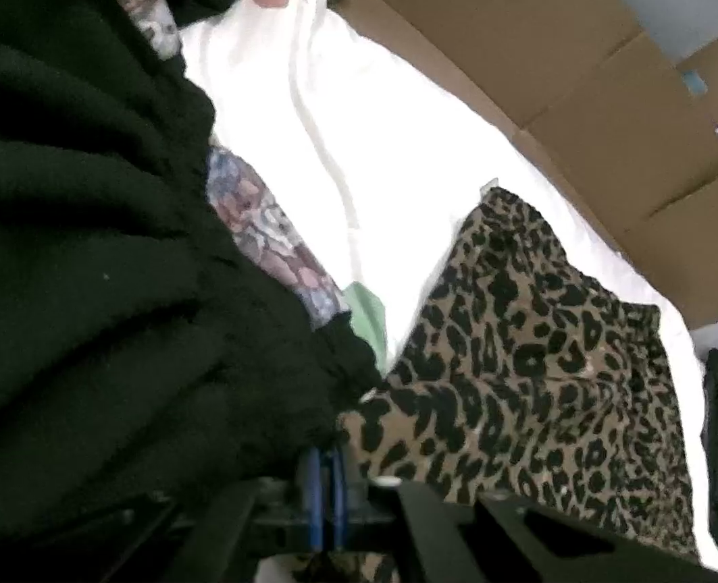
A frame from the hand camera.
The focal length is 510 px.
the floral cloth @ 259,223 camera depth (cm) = 21.7
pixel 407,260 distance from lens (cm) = 29.9
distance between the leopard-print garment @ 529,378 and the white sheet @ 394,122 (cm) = 20.0
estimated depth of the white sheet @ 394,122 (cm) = 34.7
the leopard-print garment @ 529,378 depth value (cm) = 29.4
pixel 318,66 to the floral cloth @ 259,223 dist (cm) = 16.6
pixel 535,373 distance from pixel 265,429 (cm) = 22.0
